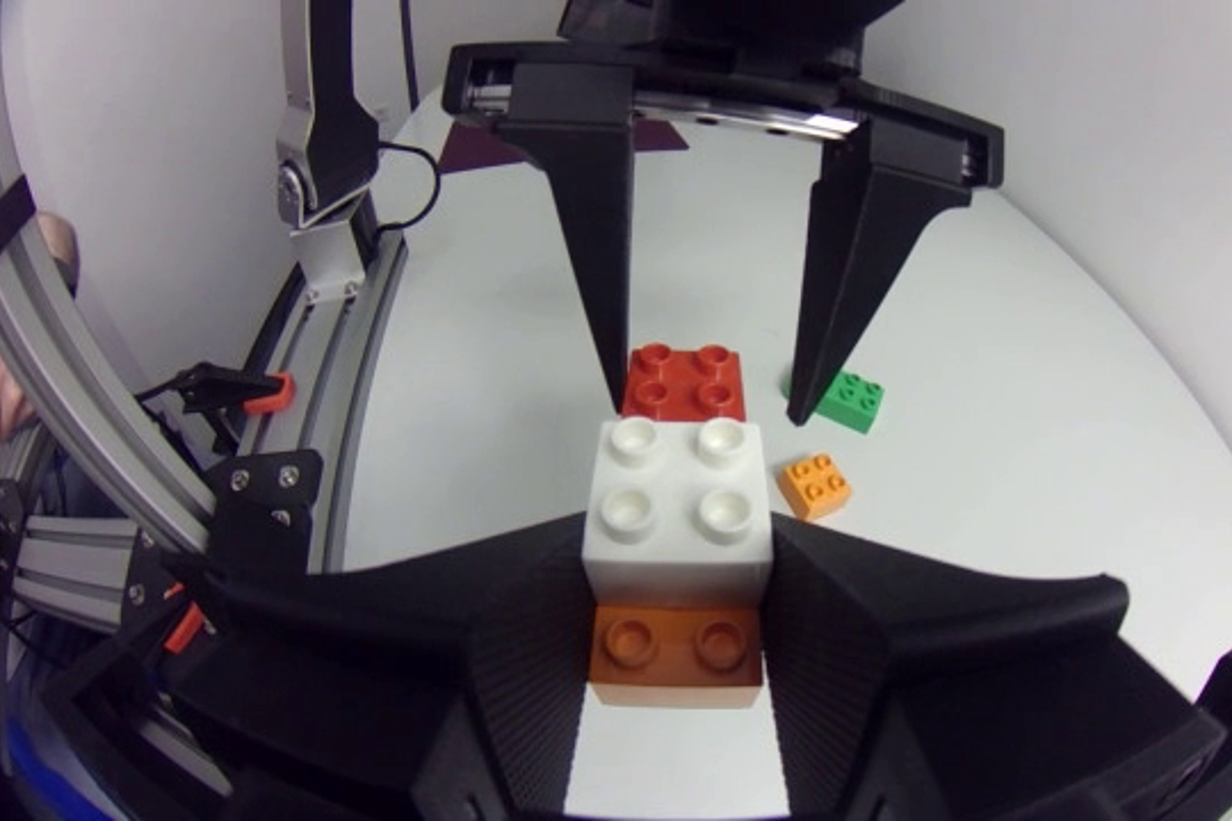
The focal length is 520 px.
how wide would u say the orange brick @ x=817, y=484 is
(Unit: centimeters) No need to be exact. roughly 4cm
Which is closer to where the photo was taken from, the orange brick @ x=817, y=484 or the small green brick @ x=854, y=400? The closer one is the orange brick.
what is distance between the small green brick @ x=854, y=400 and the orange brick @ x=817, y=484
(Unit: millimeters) Just about 81mm.
